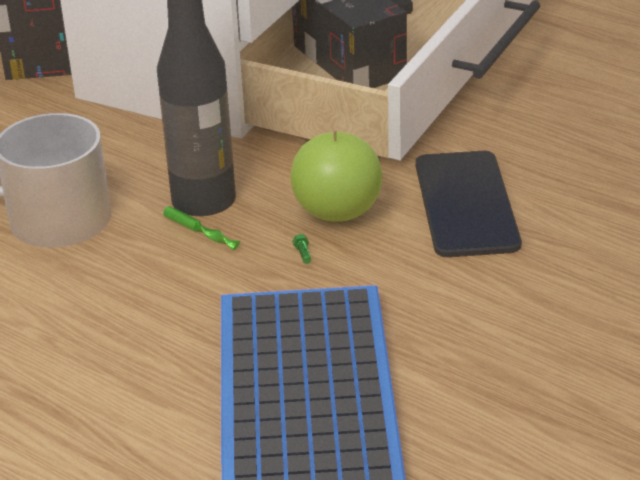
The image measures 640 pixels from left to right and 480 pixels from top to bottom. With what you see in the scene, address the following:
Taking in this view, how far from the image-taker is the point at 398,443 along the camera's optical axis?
1.059 m

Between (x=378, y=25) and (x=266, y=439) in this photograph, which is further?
(x=378, y=25)

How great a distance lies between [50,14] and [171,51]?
31.1cm

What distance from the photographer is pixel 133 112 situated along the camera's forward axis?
1.481m

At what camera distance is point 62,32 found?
1518 mm

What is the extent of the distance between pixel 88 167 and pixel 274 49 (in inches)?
13.04

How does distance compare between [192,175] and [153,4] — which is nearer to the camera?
[192,175]

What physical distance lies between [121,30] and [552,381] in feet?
1.879

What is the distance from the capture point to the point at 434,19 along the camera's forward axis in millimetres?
1599

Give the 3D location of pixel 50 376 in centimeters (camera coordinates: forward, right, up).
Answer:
(115.3, -21.2, -10.8)

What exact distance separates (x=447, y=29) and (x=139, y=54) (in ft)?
0.990

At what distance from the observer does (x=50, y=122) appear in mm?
1323

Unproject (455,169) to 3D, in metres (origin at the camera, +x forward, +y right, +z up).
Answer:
(1.360, 0.126, 0.066)

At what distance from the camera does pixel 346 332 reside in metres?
1.160

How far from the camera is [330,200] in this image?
4.166ft

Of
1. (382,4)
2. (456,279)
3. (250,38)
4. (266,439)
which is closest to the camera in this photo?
(266,439)

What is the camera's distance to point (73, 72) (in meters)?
1.491
